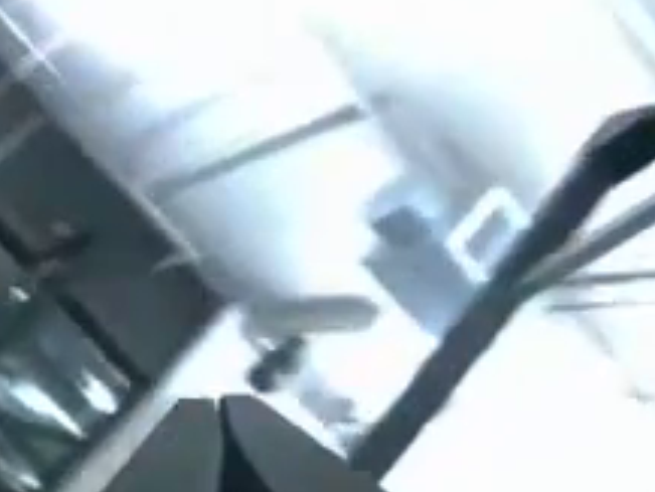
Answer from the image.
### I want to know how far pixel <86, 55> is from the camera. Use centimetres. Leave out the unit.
325.6

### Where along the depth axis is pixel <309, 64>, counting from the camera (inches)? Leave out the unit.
109.0

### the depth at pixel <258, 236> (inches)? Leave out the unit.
134.3

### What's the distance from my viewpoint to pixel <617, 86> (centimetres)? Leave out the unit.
232.0

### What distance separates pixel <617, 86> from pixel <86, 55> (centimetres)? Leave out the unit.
175.0

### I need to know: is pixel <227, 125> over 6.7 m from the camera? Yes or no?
No.

